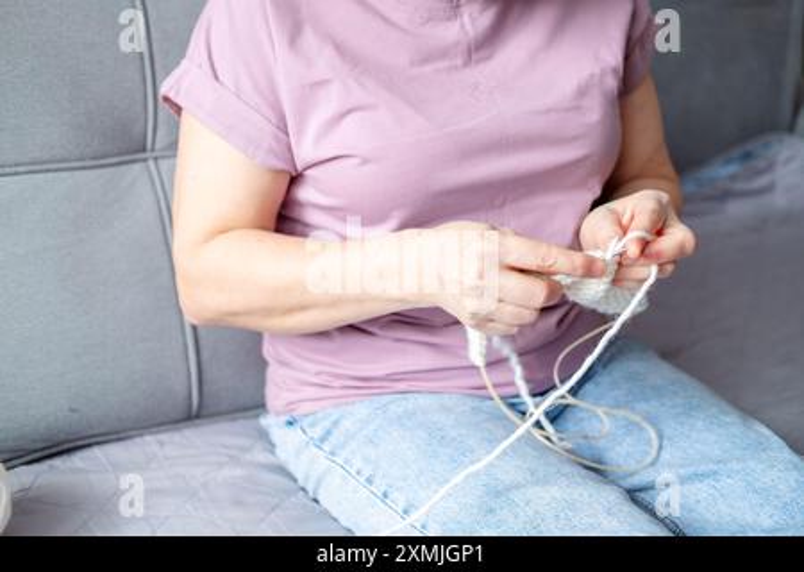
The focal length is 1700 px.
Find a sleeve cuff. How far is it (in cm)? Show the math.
Pixel: (227, 117)
Endpoints: (170, 75), (297, 170)
Span in the image = sqrt((297 - 170)^2 + (170 - 75)^2) = 159 px
True span ≈ 16.0 cm
Distance from the camera = focal length * true span / span in the image = 1700 * 16.0 / 159 = 171.1 cm
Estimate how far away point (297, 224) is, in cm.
181.0
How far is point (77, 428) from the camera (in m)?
1.945
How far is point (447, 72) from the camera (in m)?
1.773
